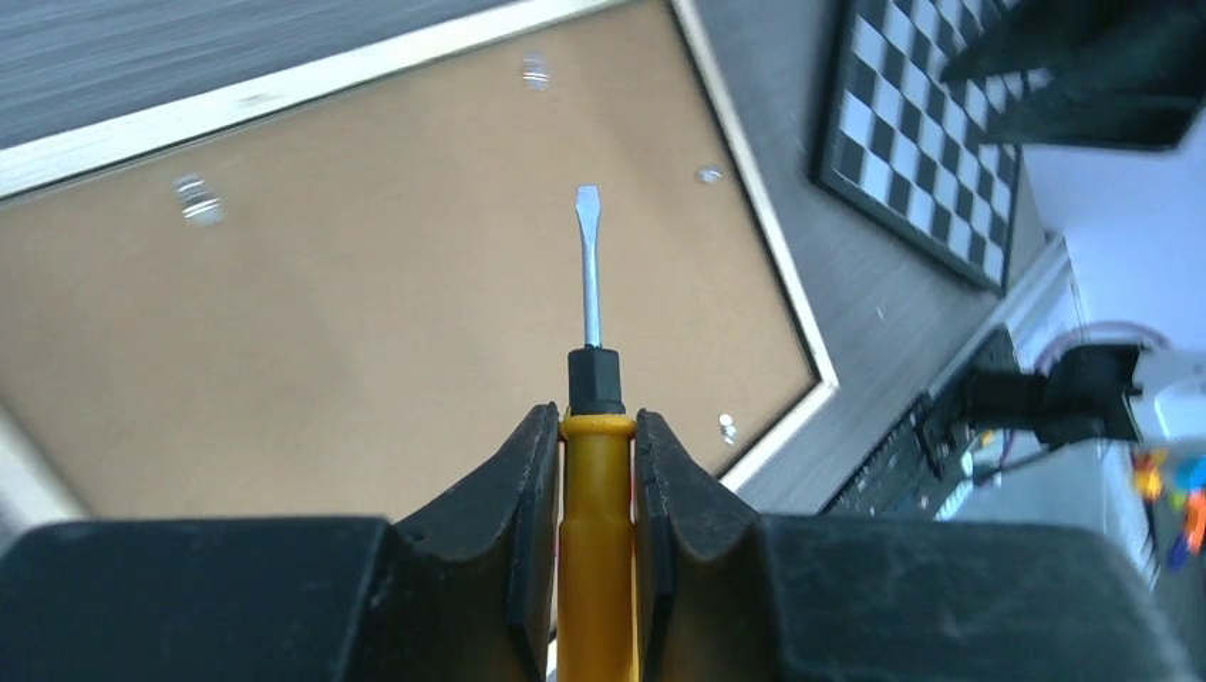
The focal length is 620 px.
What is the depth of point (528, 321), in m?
0.350
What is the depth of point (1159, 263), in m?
0.716
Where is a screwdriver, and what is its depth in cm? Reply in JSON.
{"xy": [596, 426], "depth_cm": 12.5}
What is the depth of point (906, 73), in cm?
55.0
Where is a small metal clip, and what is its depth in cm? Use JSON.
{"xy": [202, 205], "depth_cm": 26.5}
